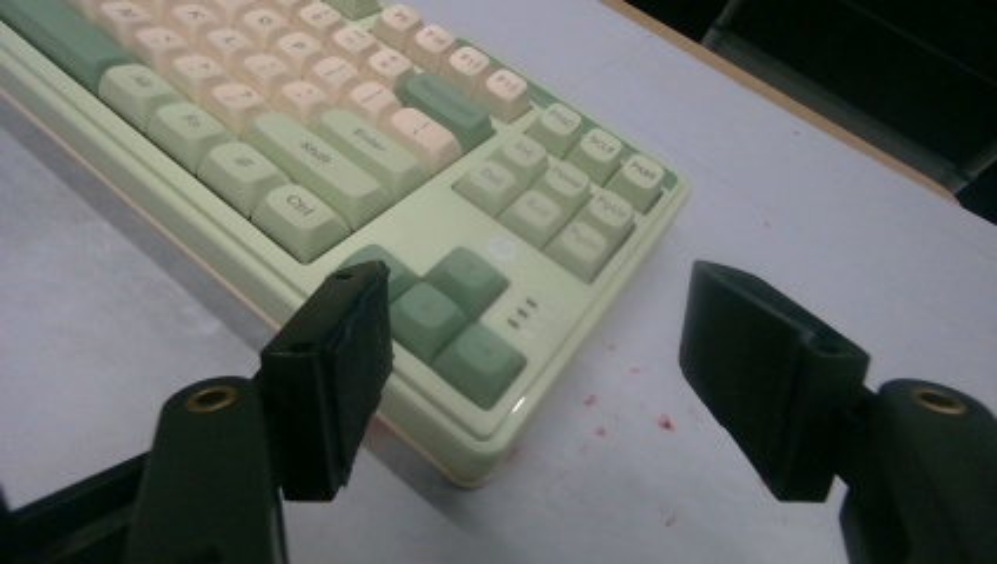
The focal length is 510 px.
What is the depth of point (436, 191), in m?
0.173
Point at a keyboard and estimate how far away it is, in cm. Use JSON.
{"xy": [320, 137], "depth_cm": 17.1}
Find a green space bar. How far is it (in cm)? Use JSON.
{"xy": [50, 24], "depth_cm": 16.5}
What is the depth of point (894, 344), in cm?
24.1
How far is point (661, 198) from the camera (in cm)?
20.1
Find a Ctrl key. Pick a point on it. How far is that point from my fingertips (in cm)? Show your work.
Where the fingertips would meet: pixel (537, 311), depth ≈ 11.2 cm
Ctrl key: pixel (295, 217), depth ≈ 14.3 cm
Forward = object depth − fingertip depth = 14.3 − 11.2 = 3.1 cm
Right of the fingertips ≈ -6.5 cm
Down from the fingertips ≈ -2.5 cm
Straight-line distance = √(forward² + right² + down²) = √(3.1² + (-6.5)² + (-2.5)²) = 7.6 cm
